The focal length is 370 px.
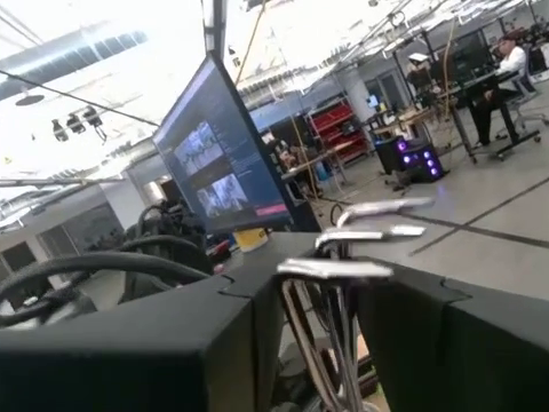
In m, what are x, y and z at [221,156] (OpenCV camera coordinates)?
(-0.142, -0.134, 1.008)

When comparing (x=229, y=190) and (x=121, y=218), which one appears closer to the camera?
(x=229, y=190)

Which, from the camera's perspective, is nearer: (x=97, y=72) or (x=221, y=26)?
(x=221, y=26)

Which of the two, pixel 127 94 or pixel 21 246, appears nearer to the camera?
pixel 127 94

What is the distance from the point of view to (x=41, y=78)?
3.387 m

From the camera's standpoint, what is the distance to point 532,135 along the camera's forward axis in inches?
170.58

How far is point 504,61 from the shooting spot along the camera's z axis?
4.343 meters

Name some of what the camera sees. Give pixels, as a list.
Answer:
- metal-tined rake (359, 234)

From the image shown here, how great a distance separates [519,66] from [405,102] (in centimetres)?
138.7

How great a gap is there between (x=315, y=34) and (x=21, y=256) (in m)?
4.595

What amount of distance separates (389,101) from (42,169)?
457.2 cm

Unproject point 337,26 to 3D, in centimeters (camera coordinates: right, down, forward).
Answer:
(86.5, -242.9, 502.1)

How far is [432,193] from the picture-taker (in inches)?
166.67

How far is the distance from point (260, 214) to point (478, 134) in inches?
181.91

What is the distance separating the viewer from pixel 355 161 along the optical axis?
18.649 feet

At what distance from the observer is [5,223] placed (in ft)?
14.451

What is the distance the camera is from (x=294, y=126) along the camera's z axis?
5.161 m

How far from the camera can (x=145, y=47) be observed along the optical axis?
3541 millimetres
